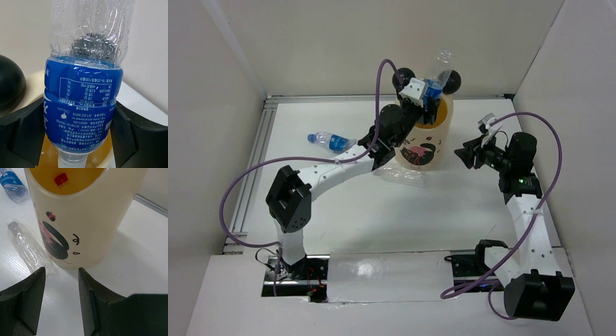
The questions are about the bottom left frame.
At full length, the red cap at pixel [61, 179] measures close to 31mm.
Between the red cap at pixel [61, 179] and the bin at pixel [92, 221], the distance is 187mm.
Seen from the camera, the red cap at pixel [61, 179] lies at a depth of 335mm.
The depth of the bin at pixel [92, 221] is 210mm.
